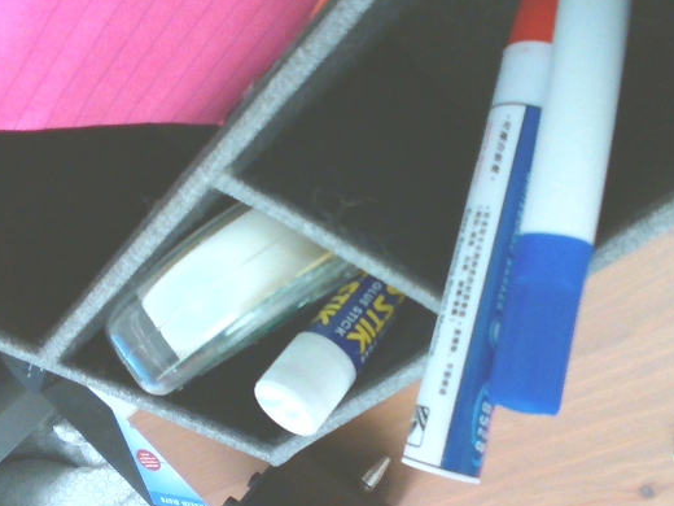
* **the marker @ <565, 184>–the surface at <188, 241> distance:** 8.1 centimetres
* **the marker @ <565, 184> camera range:** 15.1 centimetres
* **which nearer the surface at <661, 20> or the surface at <4, 483>:** the surface at <661, 20>
* **farther item, the surface at <130, 269> vs the surface at <243, 17>:** the surface at <243, 17>
* **farther object (the surface at <188, 241> | the surface at <23, 448>):** the surface at <23, 448>
* **direct distance the surface at <243, 17>–the surface at <661, 20>:** 10.5 centimetres
